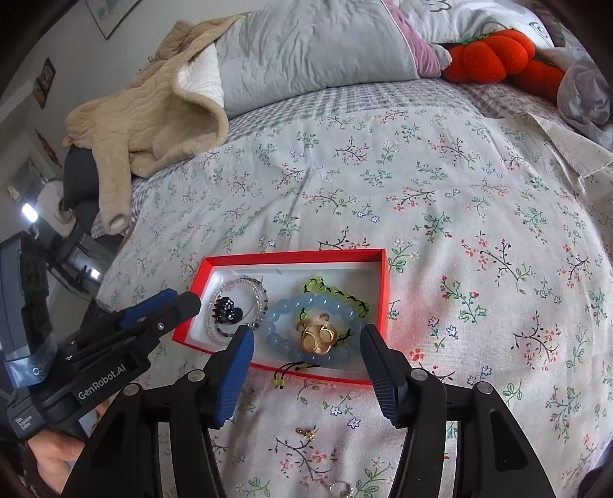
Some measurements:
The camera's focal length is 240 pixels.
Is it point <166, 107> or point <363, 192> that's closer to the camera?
The closer one is point <363, 192>.
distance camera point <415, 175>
It's 279 mm away.
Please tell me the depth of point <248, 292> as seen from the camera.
It's about 211 mm away.
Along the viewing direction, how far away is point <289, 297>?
The depth is 189 mm.
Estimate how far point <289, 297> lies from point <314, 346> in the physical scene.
Around 51 mm.
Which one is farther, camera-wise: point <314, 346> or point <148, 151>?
Point <148, 151> is more distant.
